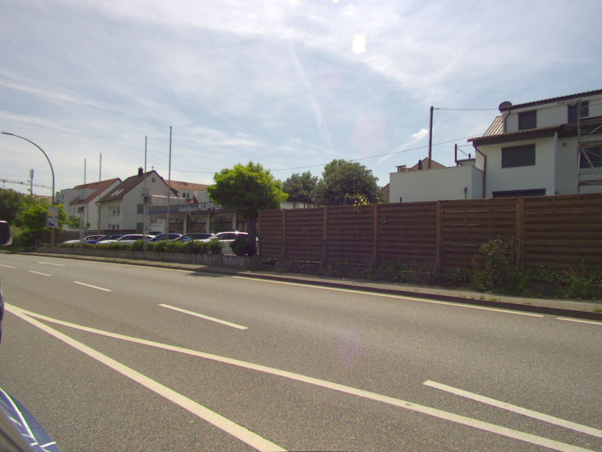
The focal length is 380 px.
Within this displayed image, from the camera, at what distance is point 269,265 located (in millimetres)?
13306

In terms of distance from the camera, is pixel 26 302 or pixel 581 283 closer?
pixel 581 283

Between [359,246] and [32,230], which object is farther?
[32,230]

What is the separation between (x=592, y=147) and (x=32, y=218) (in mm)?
43735

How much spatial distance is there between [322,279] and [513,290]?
4.88 metres

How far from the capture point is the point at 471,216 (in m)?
8.98

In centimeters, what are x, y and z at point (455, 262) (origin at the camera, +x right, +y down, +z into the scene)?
(386, 88, 922)

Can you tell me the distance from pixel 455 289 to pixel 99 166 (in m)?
27.2

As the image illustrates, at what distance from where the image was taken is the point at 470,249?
29.5 ft

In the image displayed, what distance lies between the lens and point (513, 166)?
68.7ft

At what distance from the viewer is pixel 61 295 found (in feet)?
31.7

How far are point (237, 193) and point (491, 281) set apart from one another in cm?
1009

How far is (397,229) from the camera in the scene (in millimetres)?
10297

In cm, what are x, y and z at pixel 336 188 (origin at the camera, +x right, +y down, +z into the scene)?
(504, -523, 5304)

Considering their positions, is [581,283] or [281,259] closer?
[581,283]

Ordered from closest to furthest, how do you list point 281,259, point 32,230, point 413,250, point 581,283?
point 581,283
point 413,250
point 281,259
point 32,230

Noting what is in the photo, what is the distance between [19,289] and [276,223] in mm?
7724

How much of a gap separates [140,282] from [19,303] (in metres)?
3.57

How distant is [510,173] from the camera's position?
828 inches

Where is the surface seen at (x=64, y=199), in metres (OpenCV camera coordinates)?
(-49.08, -5.29, 80.23)

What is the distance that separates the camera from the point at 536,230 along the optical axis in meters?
8.04

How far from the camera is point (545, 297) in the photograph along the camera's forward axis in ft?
23.6

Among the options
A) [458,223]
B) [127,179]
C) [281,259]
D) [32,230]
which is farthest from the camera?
[127,179]
